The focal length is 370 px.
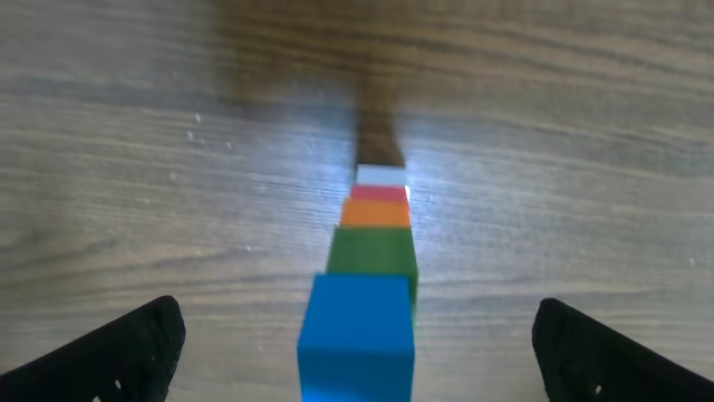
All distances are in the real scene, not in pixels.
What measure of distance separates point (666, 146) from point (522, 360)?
0.515ft

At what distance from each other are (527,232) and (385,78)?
0.12 metres

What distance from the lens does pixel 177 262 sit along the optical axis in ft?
0.75

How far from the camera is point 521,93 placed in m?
0.18

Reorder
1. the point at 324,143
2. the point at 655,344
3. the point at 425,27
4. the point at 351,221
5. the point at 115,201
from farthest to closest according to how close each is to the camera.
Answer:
the point at 655,344
the point at 115,201
the point at 324,143
the point at 425,27
the point at 351,221

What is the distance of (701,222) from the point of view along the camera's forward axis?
0.20m

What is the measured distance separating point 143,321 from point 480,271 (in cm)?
18.6

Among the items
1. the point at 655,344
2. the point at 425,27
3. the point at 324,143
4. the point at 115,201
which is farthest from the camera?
the point at 655,344

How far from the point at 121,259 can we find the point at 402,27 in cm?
21.5

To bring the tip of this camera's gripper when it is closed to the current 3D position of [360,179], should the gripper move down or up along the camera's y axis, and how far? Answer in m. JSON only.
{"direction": "up", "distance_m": 0.043}

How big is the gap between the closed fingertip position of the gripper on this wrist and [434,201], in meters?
0.12

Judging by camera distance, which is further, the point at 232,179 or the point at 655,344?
the point at 655,344

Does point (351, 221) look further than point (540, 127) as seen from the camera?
No

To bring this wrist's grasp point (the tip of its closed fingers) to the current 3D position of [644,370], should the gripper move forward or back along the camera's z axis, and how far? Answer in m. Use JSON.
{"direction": "back", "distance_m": 0.034}

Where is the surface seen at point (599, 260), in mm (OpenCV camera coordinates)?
(144, 33, 214)

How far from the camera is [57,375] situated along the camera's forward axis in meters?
0.06

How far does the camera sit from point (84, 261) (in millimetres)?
232

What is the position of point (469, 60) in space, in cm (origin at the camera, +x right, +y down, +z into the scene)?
(5.4, -6.8, 17.1)

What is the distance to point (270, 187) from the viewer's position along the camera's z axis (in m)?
0.20

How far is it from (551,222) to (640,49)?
0.303ft

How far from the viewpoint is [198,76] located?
18.0 centimetres

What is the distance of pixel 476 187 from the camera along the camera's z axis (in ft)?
0.65

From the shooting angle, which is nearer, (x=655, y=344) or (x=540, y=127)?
(x=540, y=127)

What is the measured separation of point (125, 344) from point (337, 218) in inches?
5.54

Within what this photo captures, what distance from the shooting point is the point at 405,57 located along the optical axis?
17.2 centimetres

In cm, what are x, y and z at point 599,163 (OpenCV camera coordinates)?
(12.8, -2.2, 18.9)

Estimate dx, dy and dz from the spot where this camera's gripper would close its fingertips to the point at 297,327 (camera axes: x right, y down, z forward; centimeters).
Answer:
(-3.9, 5.2, 14.7)
